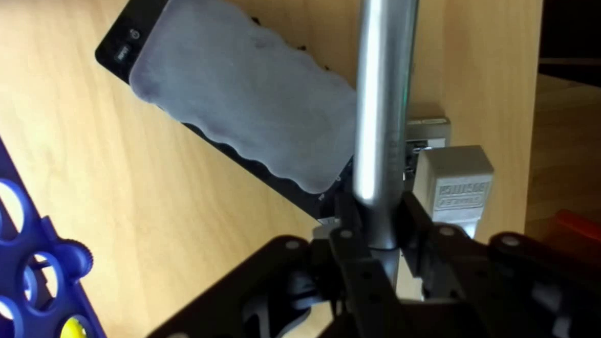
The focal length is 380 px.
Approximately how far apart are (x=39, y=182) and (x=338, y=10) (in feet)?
0.643

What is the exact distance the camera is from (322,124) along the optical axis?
17.9cm

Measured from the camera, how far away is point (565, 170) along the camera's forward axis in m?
1.139

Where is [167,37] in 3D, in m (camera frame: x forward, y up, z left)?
(0.163, 0.056, 0.057)

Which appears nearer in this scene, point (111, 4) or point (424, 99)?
point (111, 4)

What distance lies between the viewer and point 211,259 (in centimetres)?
24.4

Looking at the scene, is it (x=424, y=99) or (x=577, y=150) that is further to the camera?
(x=577, y=150)

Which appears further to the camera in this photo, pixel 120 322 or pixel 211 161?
pixel 120 322

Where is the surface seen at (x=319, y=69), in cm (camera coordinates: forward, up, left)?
(17.4, 4.6, -0.9)

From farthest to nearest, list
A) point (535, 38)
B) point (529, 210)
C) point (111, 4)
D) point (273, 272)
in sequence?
point (529, 210) > point (535, 38) > point (111, 4) > point (273, 272)

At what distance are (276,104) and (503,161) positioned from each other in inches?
6.36

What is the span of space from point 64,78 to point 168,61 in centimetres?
8.1

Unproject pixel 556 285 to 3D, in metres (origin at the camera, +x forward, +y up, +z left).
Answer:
(0.102, -0.032, -0.071)

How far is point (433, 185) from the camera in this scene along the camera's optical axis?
18.0 centimetres

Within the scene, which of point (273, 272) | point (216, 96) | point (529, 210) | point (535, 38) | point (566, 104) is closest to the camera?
point (273, 272)

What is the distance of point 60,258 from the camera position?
0.592 ft

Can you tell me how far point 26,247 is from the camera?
0.162m

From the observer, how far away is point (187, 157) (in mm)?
225

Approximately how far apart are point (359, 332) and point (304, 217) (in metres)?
0.165

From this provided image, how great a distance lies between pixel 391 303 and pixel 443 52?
17.8 centimetres

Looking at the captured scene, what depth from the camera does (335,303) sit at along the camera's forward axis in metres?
0.116

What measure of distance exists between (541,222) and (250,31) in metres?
1.316

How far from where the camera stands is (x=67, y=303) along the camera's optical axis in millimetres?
180
